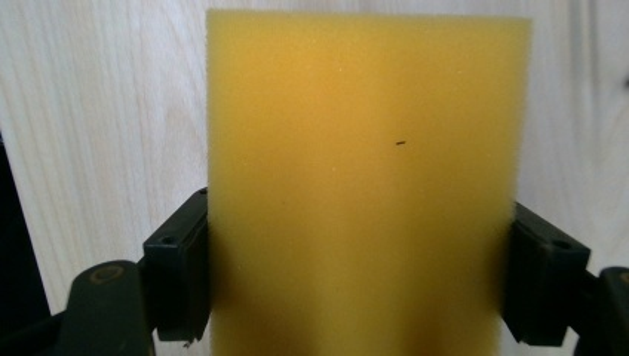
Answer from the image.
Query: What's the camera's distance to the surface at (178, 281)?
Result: 67mm
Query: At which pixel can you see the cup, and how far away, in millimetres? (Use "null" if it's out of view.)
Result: null
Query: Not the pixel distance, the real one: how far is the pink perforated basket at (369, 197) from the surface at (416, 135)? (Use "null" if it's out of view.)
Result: null
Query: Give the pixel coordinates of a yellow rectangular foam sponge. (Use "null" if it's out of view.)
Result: (367, 184)
